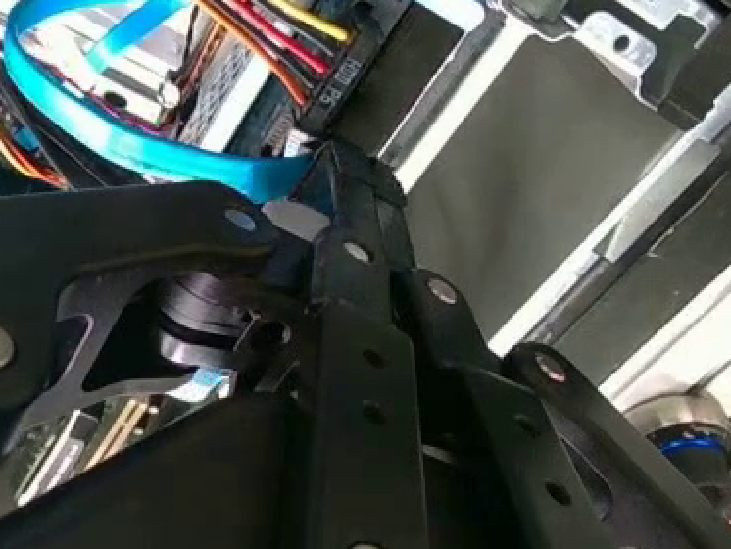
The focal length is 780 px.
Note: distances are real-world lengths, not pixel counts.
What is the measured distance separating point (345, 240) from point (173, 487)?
57 mm

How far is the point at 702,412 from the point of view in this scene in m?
0.45

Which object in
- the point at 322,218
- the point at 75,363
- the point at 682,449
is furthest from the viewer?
the point at 682,449

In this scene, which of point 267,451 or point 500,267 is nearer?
point 267,451

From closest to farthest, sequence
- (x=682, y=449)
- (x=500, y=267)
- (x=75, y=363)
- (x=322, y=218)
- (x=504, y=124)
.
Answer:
(x=75, y=363), (x=322, y=218), (x=500, y=267), (x=504, y=124), (x=682, y=449)

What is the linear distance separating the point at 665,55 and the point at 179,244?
10.5cm

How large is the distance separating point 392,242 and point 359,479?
66 millimetres

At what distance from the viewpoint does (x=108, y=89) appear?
301mm

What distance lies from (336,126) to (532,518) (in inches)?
4.05

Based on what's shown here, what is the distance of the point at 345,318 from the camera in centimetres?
9.6

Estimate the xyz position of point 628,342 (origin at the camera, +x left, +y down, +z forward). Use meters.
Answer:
(-0.058, 0.015, 0.181)

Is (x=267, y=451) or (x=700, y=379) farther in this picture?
(x=700, y=379)

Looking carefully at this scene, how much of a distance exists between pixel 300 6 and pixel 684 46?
0.07m

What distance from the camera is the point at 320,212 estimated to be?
0.14 m

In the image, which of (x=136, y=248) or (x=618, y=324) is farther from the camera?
(x=618, y=324)

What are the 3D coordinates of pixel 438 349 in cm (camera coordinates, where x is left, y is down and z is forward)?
(-1.0, 1.0, 11.0)

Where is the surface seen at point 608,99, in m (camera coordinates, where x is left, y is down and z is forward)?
(-0.065, -0.047, 0.212)

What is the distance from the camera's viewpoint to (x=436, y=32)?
0.15m

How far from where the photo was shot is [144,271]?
9.4cm

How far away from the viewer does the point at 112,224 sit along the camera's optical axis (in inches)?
3.69

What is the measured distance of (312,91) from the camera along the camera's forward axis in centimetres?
15.0

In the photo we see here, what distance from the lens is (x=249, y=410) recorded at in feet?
0.27

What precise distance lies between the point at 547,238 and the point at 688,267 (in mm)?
49
